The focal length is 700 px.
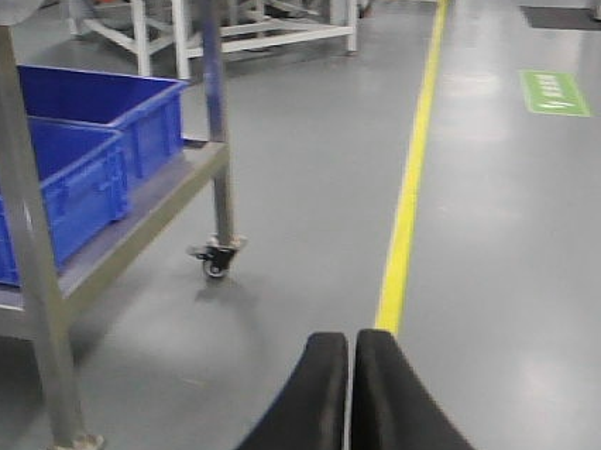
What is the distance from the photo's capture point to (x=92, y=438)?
126.4 centimetres

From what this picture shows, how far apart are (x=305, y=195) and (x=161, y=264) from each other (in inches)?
23.42

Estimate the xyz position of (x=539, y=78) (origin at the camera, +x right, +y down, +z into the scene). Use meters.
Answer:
(1.248, -0.768, 3.555)

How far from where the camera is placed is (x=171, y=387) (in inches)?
56.55

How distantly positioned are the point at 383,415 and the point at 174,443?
1290mm

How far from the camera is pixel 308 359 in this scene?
0.117 meters

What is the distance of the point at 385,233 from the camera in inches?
79.95

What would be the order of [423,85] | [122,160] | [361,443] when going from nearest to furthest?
1. [361,443]
2. [122,160]
3. [423,85]

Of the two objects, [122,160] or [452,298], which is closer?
[122,160]

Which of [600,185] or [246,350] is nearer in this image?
[246,350]

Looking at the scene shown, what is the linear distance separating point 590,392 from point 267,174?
1.306 m

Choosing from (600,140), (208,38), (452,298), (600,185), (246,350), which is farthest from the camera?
(600,140)

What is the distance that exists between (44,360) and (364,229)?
3.725ft

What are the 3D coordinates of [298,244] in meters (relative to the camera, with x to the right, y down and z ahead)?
(-0.005, 0.056, 1.971)

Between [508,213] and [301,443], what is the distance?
227.6 cm

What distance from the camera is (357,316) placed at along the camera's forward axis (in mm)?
1651

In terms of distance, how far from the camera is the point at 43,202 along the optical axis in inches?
38.60

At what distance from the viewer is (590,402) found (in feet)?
4.859

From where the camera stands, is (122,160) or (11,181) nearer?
(11,181)

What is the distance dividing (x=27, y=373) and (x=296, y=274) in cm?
66.6

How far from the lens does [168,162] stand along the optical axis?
1.447 meters

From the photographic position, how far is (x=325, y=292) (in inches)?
68.63

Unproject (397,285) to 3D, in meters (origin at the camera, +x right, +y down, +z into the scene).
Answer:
(0.263, 0.165, 1.884)
